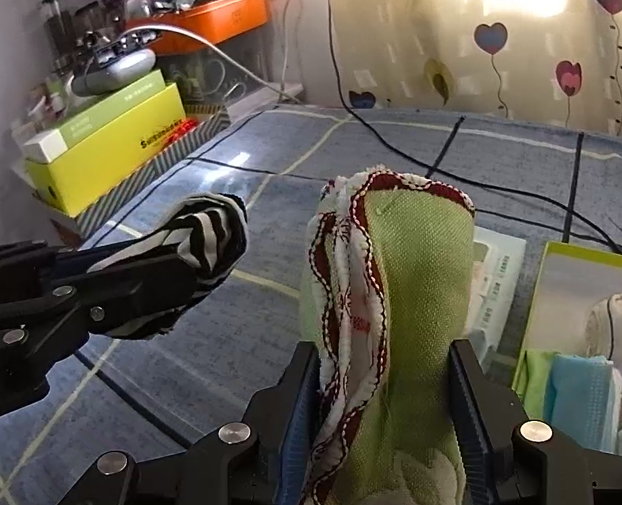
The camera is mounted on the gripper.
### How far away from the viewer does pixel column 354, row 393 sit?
3.9 inches.

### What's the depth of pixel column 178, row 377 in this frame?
12.4 inches.

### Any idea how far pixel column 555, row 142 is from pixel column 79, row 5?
47.8 inches.

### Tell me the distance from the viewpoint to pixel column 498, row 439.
2.8 inches.

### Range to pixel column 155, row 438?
10.9 inches.

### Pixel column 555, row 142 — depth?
17.3 inches.

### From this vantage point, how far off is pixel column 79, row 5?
35.3 inches.

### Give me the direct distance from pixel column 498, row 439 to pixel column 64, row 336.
4.6 inches.

